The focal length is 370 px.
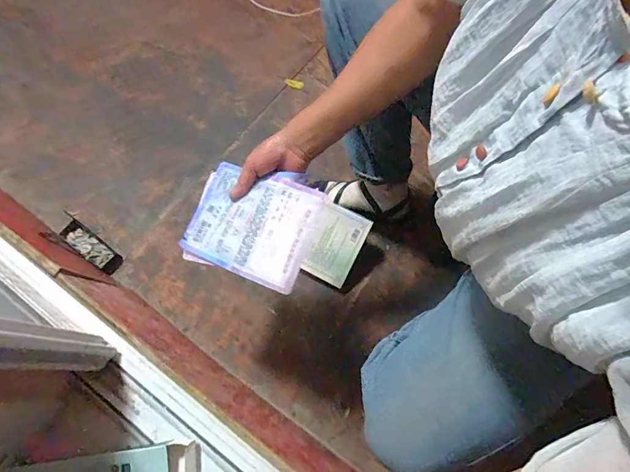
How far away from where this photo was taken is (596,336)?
0.535 ft

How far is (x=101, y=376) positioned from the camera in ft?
1.570

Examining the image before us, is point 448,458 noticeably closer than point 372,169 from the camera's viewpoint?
Yes

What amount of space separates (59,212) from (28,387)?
48.7 centimetres

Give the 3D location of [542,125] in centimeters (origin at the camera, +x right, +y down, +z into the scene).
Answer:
(12.5, -6.1, 20.3)

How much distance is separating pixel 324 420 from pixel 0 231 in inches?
24.25

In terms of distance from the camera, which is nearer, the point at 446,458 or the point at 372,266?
the point at 446,458

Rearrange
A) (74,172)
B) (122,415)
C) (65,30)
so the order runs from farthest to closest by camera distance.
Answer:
1. (65,30)
2. (74,172)
3. (122,415)

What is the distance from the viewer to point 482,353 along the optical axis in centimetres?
41.4

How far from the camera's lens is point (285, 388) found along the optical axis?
679mm

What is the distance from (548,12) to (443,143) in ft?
0.385

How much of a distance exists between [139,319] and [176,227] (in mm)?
237

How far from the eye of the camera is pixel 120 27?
1.100 m

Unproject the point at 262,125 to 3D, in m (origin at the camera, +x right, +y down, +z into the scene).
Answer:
(-0.127, -0.264, 0.883)

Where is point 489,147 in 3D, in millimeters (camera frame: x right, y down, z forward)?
(119, -61, 253)

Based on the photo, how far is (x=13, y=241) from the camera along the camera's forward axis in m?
0.575

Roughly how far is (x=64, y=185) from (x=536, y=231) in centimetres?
93.9

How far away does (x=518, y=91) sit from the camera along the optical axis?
22.2cm

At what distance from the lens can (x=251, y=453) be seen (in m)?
0.456

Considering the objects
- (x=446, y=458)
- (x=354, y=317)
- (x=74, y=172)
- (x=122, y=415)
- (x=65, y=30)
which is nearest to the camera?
(x=446, y=458)

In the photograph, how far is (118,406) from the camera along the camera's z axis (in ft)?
1.541

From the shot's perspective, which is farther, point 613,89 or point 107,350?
point 107,350

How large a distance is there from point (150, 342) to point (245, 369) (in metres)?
0.197
